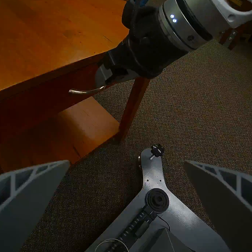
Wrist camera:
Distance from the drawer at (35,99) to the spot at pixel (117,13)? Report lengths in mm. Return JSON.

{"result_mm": 332}

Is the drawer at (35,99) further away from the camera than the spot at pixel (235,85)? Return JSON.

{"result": false}

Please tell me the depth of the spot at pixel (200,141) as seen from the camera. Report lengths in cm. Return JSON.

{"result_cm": 106.6}

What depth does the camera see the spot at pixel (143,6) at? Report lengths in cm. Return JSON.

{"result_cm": 23.5}

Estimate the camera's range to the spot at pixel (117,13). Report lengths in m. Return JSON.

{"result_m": 0.444}

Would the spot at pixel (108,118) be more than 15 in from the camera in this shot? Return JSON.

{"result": true}

